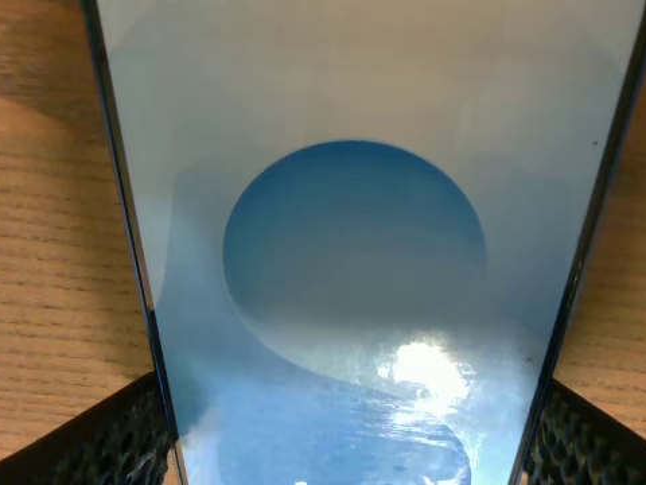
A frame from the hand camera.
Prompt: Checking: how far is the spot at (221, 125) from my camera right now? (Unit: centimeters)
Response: 6.4

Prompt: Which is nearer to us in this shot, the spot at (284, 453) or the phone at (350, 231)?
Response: phone at (350, 231)

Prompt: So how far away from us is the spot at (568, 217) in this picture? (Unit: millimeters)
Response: 66

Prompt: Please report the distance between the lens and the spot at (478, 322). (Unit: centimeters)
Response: 7.4

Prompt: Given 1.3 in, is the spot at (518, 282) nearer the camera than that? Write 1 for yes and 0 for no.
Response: 0

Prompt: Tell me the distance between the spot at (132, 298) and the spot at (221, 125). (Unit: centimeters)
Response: 4.2

